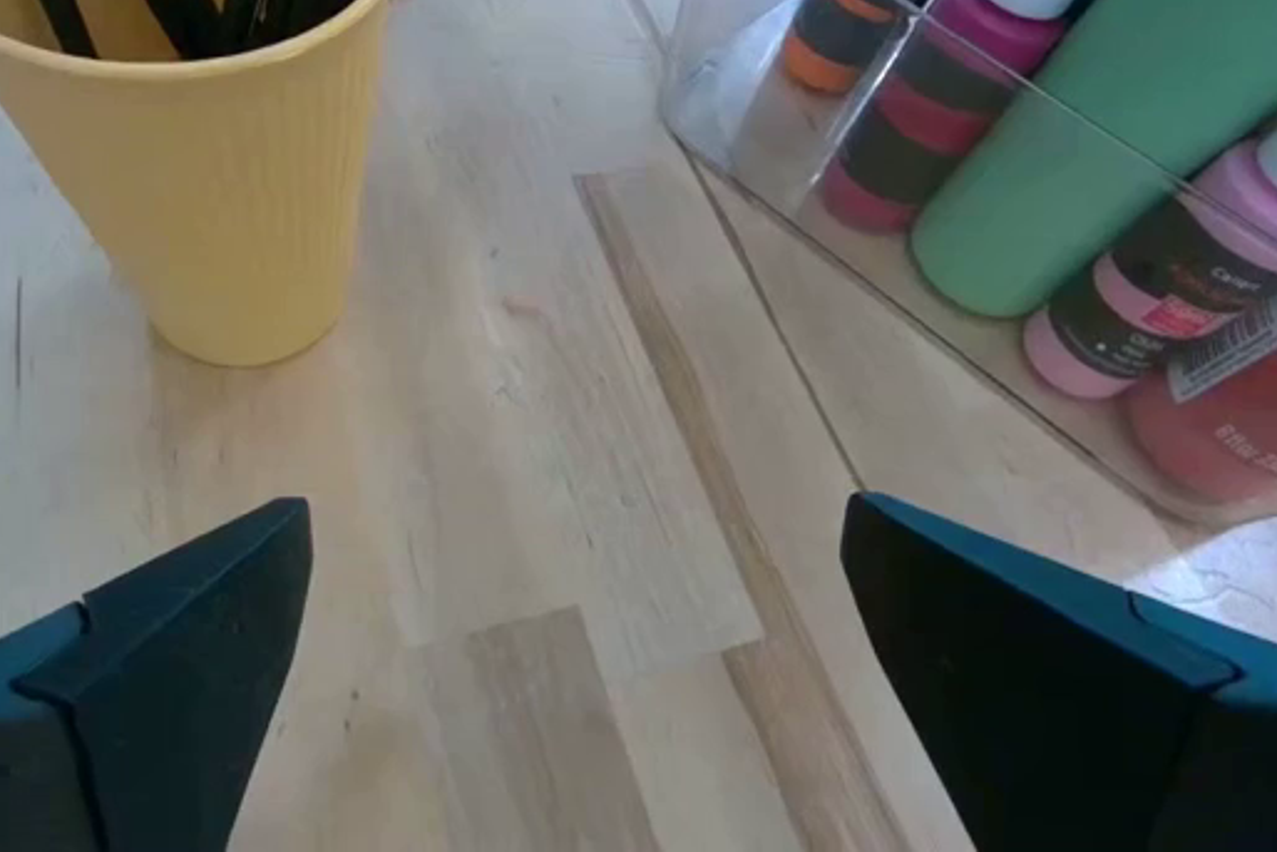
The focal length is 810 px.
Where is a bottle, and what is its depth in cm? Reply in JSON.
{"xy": [1191, 269], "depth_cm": 20.3}
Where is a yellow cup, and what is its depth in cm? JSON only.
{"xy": [204, 152], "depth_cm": 13.9}
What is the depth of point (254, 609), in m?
0.086
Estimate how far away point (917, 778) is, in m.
0.190
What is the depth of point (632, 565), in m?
0.206
